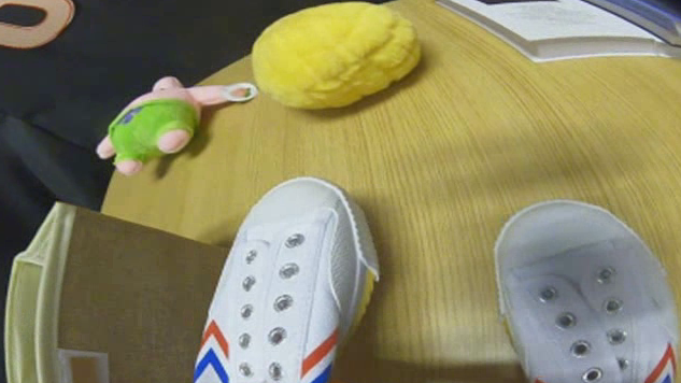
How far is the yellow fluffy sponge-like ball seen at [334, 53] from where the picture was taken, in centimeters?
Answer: Somewhere near 25.4 centimeters.
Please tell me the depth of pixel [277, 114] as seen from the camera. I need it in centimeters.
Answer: 36.9 centimeters or so.
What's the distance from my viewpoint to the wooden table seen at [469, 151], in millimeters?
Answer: It's roughly 234 millimeters from the lens.
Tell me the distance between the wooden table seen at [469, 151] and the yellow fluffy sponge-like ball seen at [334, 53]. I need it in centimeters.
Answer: roughly 12.9 centimeters
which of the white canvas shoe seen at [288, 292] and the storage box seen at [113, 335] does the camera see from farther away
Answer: The storage box lies farther out.
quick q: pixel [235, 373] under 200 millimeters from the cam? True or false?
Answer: True.
